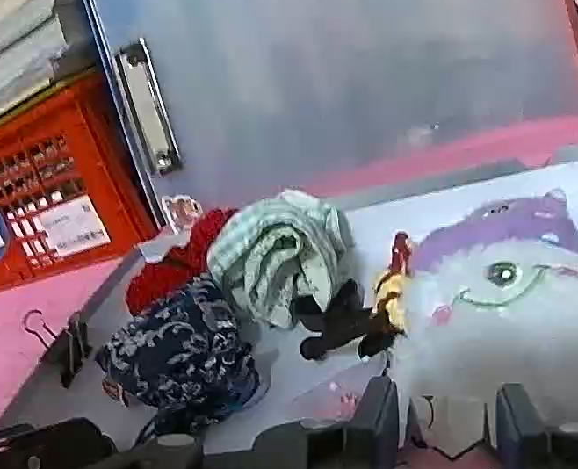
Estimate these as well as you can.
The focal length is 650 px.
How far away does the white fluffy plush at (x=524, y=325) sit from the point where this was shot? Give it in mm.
204 mm.
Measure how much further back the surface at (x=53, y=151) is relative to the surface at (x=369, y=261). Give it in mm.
165 mm.
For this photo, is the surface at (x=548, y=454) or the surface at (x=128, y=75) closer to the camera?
The surface at (x=548, y=454).
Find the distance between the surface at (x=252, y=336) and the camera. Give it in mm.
342 mm.
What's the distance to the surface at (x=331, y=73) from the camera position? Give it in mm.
458 mm.
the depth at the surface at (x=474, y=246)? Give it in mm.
246 mm.
